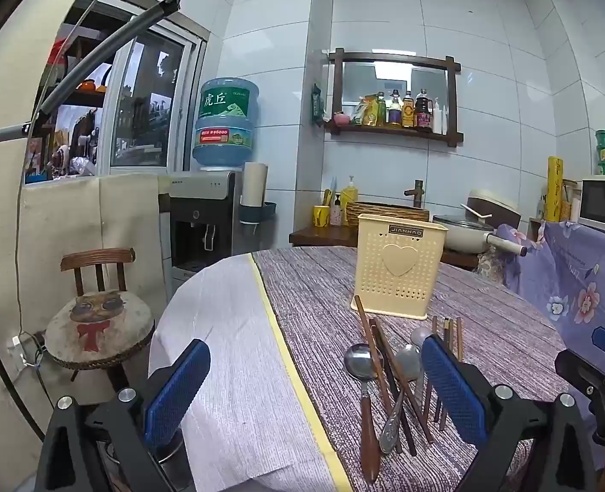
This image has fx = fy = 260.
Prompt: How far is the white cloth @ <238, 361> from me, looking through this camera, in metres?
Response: 0.268

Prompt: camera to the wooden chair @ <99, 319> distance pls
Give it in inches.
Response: 18.5

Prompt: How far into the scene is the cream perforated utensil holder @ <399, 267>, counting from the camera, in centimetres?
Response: 38.0

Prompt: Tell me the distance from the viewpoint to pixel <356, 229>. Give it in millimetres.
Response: 1100

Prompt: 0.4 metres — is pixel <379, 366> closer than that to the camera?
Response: Yes.

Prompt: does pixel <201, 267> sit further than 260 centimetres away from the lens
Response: No.

